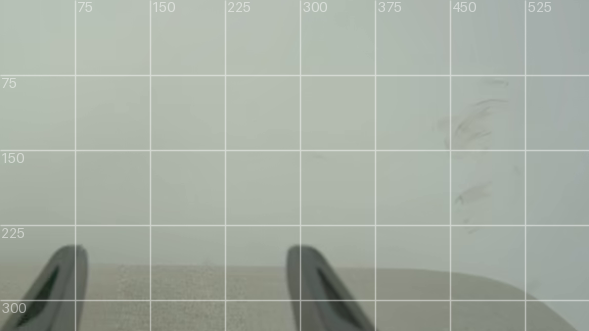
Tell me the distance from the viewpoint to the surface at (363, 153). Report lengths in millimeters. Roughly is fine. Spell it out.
Six hundred eighty-nine millimetres
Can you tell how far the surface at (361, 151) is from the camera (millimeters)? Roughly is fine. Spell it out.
Six hundred eighty-seven millimetres
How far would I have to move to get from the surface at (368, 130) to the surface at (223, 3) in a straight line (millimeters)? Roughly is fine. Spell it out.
Two hundred thirty-nine millimetres
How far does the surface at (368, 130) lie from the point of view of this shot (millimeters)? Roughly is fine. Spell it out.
Six hundred eighty-one millimetres
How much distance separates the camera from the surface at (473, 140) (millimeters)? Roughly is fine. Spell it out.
Seven hundred eight millimetres
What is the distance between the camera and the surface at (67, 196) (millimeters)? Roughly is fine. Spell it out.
Six hundred thirty-nine millimetres
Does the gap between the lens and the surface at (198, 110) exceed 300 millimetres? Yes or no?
Yes
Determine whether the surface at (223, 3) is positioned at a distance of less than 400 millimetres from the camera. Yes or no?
No
